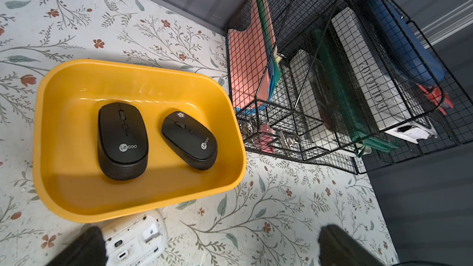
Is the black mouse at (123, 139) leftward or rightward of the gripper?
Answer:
In the photo, the black mouse at (123, 139) is found to the left of the gripper.
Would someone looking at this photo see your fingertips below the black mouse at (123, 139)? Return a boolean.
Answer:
True.
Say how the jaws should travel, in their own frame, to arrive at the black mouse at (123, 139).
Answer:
Using the gripper's own axes, the move from the fingertips to the black mouse at (123, 139) is 105 millimeters to the left, 64 millimeters down and 163 millimeters forward.
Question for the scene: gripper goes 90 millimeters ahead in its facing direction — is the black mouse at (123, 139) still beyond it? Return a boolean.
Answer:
True
